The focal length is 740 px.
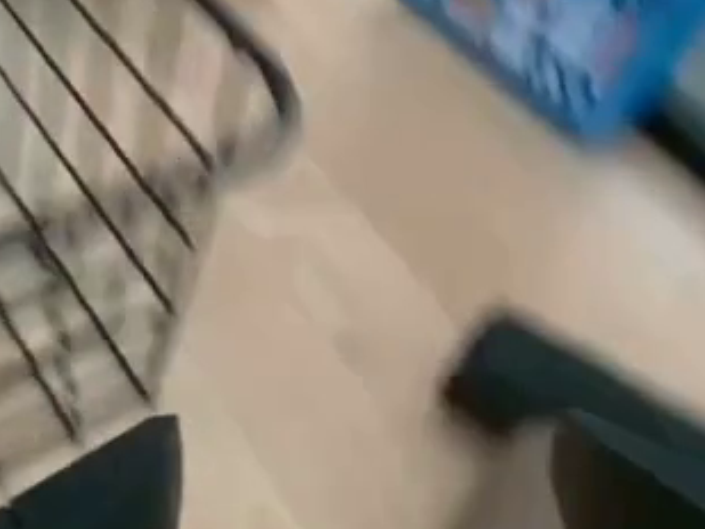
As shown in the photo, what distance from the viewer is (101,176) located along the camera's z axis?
0.286m

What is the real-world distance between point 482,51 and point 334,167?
111 millimetres

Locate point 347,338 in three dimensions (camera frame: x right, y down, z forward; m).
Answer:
(-0.002, 0.026, 0.261)

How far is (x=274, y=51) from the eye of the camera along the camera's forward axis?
35.2 centimetres

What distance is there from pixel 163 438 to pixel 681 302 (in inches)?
10.20

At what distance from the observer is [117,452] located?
8.6 centimetres

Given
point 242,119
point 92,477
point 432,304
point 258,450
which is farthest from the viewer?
point 242,119

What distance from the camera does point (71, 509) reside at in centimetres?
7.0

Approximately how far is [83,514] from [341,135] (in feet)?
0.886

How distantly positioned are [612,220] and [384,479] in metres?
0.161

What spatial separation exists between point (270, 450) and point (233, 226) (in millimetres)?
93

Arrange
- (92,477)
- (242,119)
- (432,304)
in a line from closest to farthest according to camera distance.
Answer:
1. (92,477)
2. (432,304)
3. (242,119)

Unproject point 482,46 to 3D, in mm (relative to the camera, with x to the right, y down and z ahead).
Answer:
(62, -105, 372)

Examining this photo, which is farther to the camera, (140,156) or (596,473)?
(140,156)

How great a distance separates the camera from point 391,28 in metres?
0.383

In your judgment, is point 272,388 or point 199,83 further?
point 199,83

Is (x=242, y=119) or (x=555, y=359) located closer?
(x=555, y=359)

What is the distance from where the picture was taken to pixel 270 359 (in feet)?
0.820

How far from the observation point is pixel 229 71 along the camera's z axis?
340 mm

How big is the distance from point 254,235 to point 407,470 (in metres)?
0.106

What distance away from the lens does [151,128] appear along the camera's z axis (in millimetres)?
307

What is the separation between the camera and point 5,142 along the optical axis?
0.944 feet

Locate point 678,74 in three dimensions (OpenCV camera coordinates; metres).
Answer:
(0.156, -0.091, 0.375)
